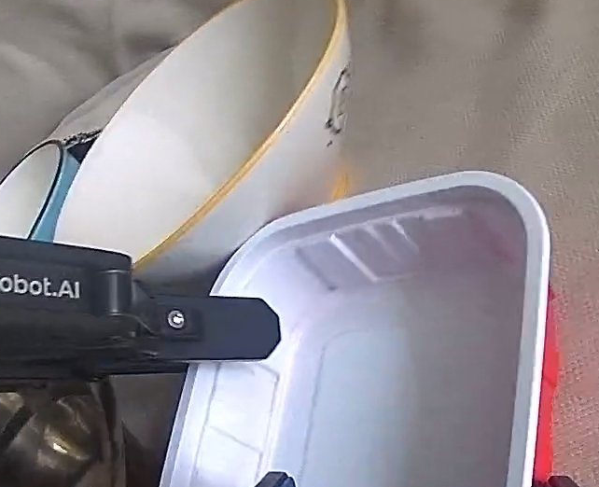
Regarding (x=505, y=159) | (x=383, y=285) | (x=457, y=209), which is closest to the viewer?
(x=457, y=209)

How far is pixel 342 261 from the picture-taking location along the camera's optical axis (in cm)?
19.8

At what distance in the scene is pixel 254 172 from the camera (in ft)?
0.670

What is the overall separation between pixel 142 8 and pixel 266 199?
1.210ft

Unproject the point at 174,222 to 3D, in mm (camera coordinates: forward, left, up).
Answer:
(305, 56, 10)

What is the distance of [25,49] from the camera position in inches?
21.08

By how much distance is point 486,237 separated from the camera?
17.1 centimetres

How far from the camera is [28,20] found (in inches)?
20.35

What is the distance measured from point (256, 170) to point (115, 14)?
373 millimetres

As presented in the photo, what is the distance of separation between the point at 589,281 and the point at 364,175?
0.378ft

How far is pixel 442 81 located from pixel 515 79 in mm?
38

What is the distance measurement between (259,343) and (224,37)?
174mm

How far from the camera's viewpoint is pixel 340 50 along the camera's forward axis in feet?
0.732

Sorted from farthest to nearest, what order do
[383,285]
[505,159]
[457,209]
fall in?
[505,159] > [383,285] > [457,209]

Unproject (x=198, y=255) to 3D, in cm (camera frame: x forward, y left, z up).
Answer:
(20.9, 3.1, -0.3)

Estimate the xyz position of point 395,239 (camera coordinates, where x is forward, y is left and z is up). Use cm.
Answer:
(18.6, -2.6, 0.1)

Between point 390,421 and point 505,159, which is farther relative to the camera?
point 505,159

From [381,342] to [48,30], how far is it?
45.2 centimetres

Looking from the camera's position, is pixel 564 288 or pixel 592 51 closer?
pixel 564 288

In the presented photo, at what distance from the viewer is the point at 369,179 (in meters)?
0.273

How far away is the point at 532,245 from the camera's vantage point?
0.144 meters

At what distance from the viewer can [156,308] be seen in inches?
6.90
